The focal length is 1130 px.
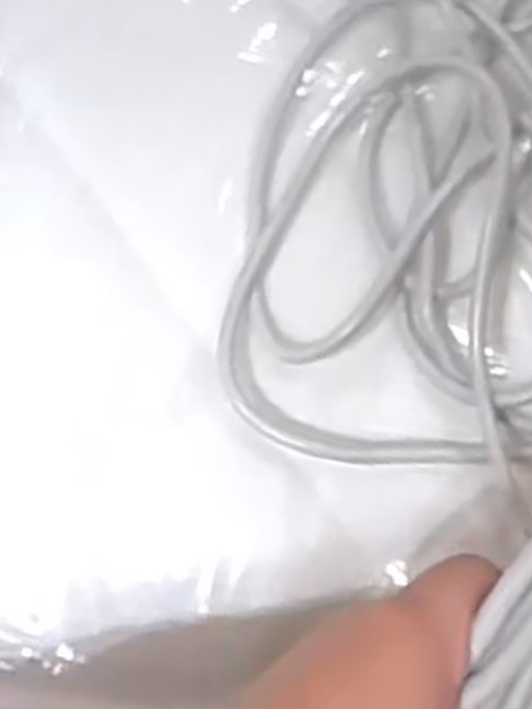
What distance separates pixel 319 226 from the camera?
527mm

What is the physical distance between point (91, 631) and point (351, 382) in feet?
0.523

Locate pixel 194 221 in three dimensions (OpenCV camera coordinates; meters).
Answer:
(-0.034, -0.063, 0.538)

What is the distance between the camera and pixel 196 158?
544 mm

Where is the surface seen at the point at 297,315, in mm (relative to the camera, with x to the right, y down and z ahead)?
(15, -18, 525)

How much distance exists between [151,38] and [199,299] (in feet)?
0.442

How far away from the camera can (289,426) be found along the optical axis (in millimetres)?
521

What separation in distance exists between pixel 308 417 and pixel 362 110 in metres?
0.147

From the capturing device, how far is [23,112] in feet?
1.810

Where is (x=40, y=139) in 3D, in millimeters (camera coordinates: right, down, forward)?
(-109, -105, 550)

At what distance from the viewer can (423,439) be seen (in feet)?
1.655

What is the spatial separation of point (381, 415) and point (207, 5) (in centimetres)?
22.0

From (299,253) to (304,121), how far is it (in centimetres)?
6.4

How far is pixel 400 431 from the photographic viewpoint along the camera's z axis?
0.517 meters

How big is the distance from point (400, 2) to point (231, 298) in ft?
0.537

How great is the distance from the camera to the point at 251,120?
54.2 cm

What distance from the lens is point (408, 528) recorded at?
19.81 inches

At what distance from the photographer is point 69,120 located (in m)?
0.549
